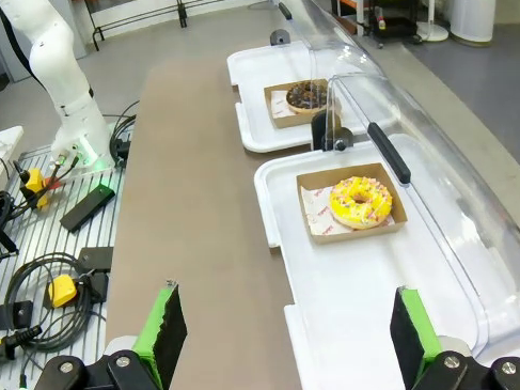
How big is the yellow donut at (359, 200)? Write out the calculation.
Actual size ≈ 9.2 cm
Edge pixels: (330, 203), (392, 203)
Apparent size = 392 − 330 = 62 px
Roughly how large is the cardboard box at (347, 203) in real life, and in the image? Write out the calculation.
Actual size ≈ 14.9 cm
Edge pixels: (301, 211), (397, 195)
Apparent size = √((397 − 301)² + (211 − 195)²) = 97 px
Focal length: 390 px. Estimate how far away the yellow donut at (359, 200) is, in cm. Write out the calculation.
Distance = focal length × actual size ÷ apparent size = 390 × 9.2 ÷ 62 = 57.9 cm
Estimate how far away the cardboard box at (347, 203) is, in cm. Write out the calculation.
Distance = focal length × actual size ÷ apparent size = 390 × 14.9 ÷ 97 = 59.9 cm
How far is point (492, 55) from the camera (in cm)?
273.4
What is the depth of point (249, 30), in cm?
345.9
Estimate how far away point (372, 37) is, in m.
3.085
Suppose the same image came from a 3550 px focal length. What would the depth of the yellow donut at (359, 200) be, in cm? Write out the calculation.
Distance = focal length × actual size ÷ apparent size = 3550 × 9.2 ÷ 62 = 526.8 cm
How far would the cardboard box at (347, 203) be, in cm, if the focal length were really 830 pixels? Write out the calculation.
Distance = focal length × actual size ÷ apparent size = 830 × 14.9 ÷ 97 = 127.5 cm
